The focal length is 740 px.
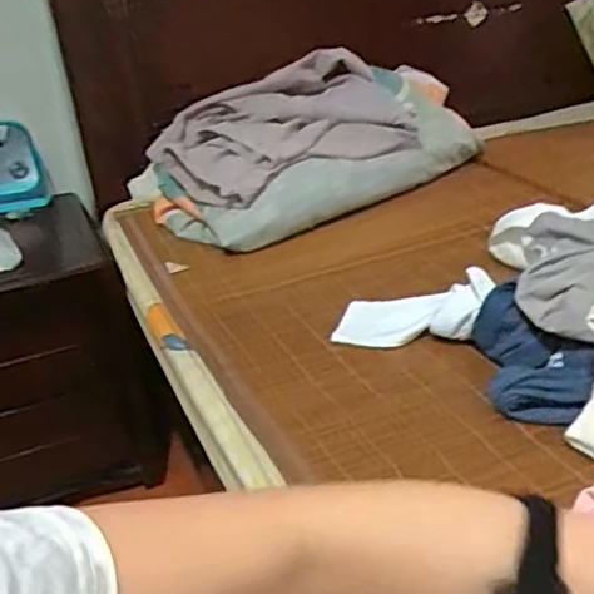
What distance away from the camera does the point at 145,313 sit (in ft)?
3.53

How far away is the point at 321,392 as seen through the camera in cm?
87.1

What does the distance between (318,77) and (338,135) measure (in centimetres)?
14.6

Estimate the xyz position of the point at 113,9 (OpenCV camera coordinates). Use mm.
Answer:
(-409, -641, 1680)

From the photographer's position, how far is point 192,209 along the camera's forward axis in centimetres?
125.2

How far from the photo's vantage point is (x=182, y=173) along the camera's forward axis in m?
1.26

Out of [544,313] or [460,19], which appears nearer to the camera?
[544,313]

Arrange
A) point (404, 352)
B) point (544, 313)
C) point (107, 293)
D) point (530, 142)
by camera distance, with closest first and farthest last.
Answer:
point (544, 313) < point (404, 352) < point (107, 293) < point (530, 142)

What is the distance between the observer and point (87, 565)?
0.29 meters

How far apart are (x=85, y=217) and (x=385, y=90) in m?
0.63

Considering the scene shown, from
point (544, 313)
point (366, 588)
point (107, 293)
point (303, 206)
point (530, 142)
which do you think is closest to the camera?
point (366, 588)

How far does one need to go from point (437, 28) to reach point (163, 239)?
844 mm

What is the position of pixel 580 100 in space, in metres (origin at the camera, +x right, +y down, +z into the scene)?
(0.724, -0.500, 1.897)

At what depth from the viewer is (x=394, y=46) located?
171.6 cm

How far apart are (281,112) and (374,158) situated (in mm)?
184

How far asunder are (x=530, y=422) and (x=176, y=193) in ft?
2.42

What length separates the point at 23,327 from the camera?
1.13 metres

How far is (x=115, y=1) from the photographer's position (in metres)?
1.64

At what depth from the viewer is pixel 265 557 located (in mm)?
344

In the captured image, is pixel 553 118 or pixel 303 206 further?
pixel 553 118

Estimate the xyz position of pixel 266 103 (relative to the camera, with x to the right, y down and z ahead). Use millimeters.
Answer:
(-54, -344, 1330)

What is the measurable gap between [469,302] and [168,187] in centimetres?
59.9

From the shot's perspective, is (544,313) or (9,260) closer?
(544,313)
